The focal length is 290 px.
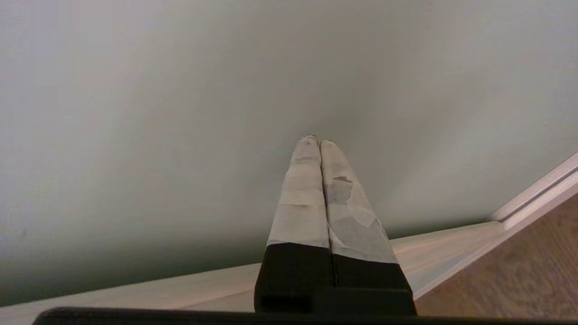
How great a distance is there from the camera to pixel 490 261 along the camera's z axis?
731 millimetres

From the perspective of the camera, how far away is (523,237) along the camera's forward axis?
0.691 m

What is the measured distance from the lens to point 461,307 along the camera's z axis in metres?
0.760

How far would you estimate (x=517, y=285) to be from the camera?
0.687m

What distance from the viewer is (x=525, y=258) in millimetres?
684

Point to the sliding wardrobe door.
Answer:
[180, 113]

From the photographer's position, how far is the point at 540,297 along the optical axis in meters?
0.656

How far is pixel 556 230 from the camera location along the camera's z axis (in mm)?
654
